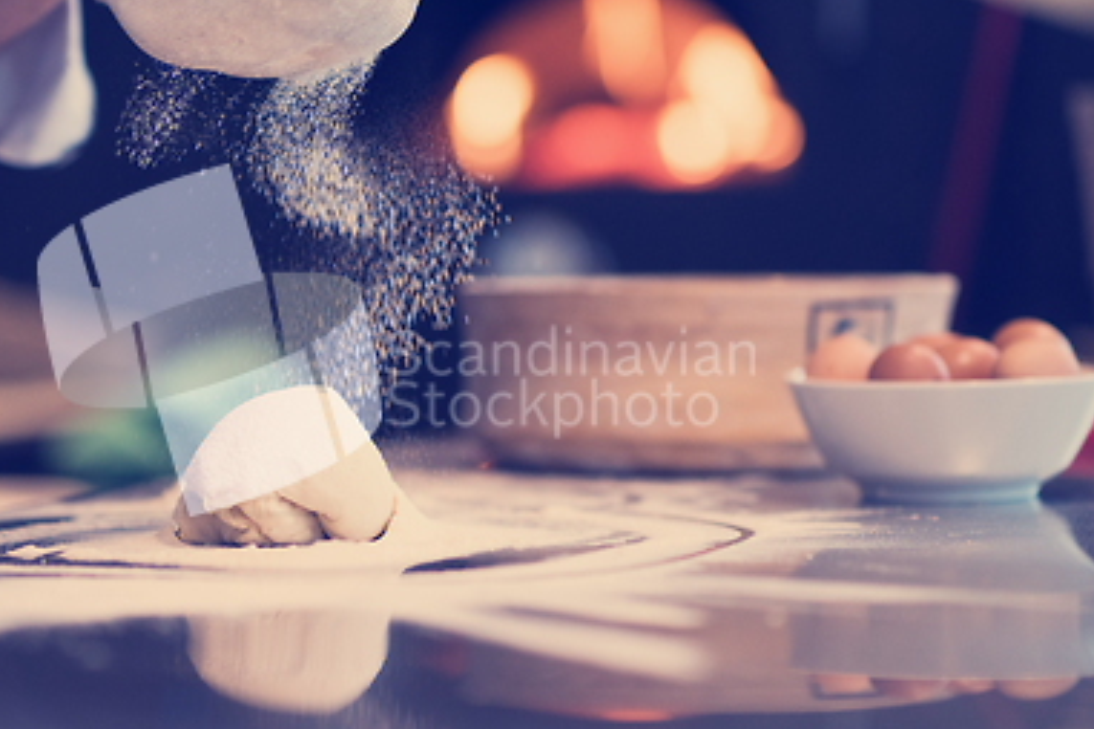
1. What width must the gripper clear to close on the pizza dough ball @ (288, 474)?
10.8 cm
